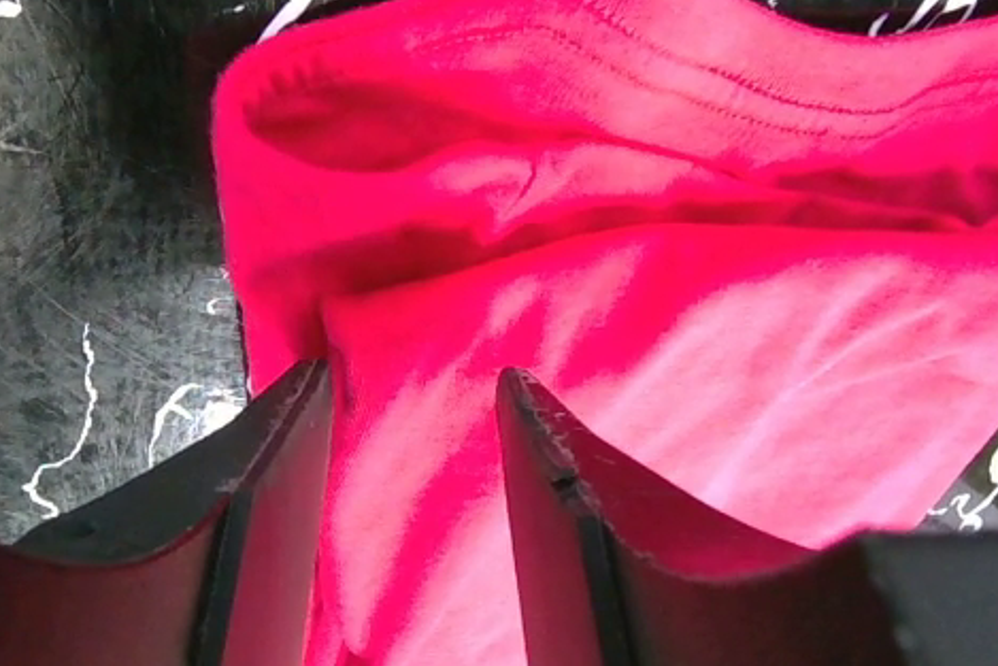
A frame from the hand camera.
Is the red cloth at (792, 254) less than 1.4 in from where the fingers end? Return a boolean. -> false
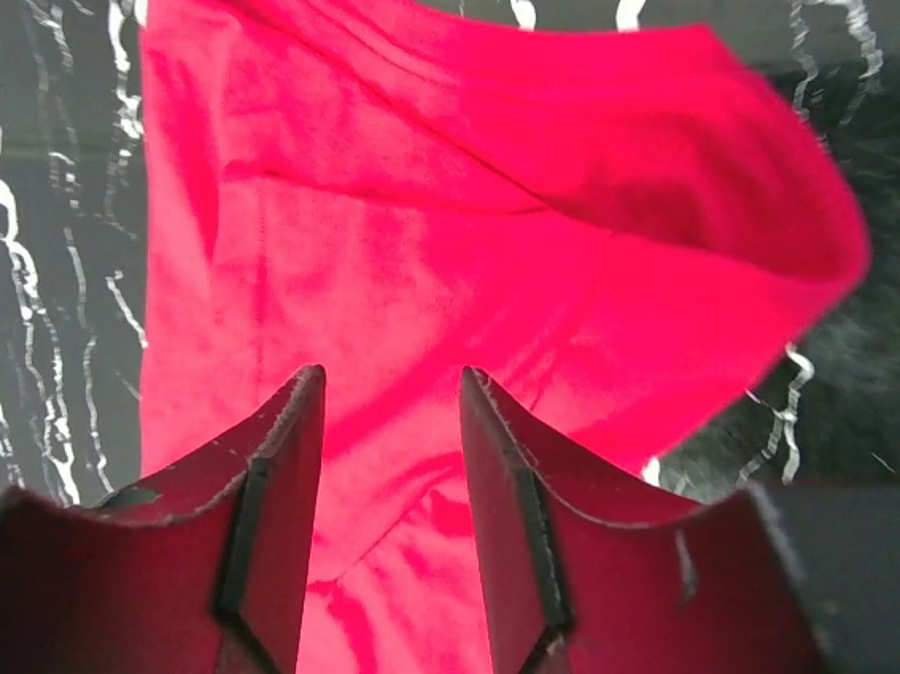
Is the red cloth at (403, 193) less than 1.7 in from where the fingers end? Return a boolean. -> false
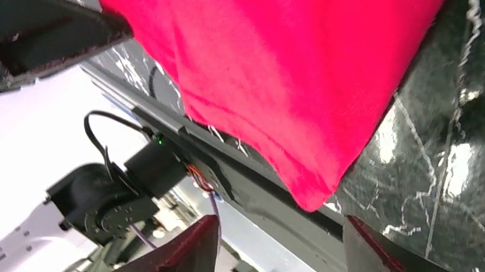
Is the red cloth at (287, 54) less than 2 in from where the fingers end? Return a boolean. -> false
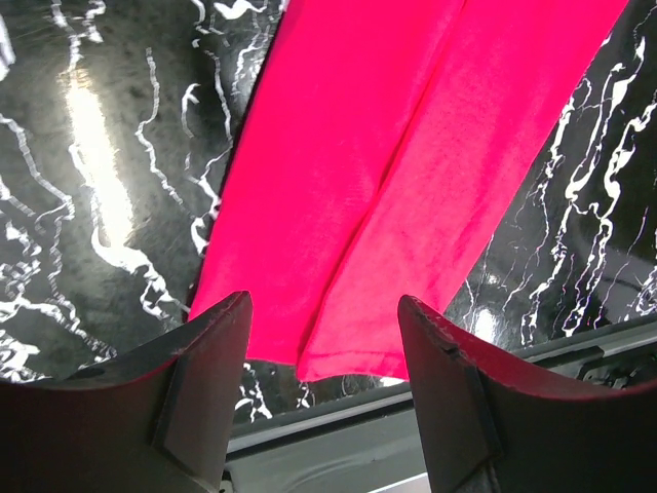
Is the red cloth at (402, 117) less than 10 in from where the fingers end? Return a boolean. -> true
